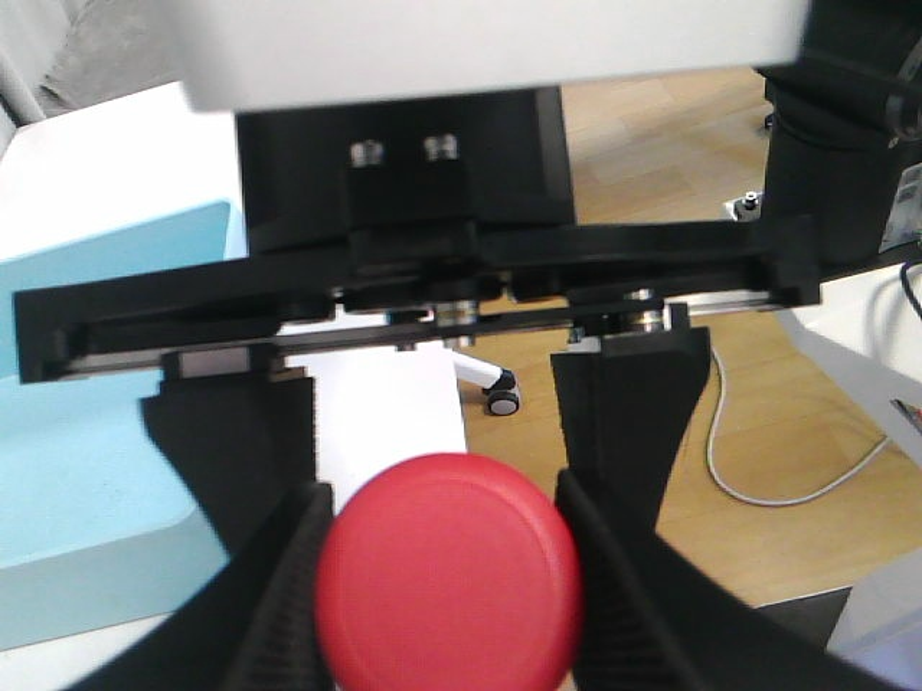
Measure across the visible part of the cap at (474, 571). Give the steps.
Actual size ≈ 3.3 cm
Endpoints: (317, 571), (578, 571)
Size in the image = 578 − 317 = 261 px
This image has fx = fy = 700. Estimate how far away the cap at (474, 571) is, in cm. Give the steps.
Distance = focal length × actual size / size in the image = 700 × 3.3 / 261 = 8.9 cm
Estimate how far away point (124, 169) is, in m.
0.709
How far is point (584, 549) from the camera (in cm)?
9.6
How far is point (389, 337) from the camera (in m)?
0.141
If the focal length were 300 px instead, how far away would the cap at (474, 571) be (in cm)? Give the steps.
Distance = focal length × actual size / size in the image = 300 × 3.3 / 261 = 3.8 cm
